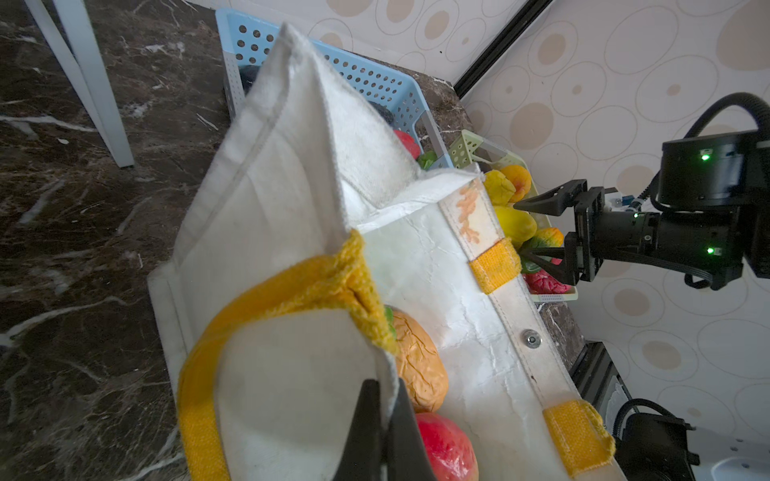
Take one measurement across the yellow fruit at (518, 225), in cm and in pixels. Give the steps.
Actual size ≈ 7.1 cm
Endpoints: (503, 206), (528, 239)
Size in the image = sqrt((528 - 503)^2 + (239 - 206)^2) = 41 px
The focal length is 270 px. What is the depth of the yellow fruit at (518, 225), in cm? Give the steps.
Depth = focal length * actual size / size in the image = 270 * 7.1 / 41 = 46.8 cm
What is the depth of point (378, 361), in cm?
7.9
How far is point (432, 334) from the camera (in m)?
0.269
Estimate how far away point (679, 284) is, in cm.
54.2
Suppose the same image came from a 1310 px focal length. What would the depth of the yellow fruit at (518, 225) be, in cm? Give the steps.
Depth = focal length * actual size / size in the image = 1310 * 7.1 / 41 = 226.9 cm
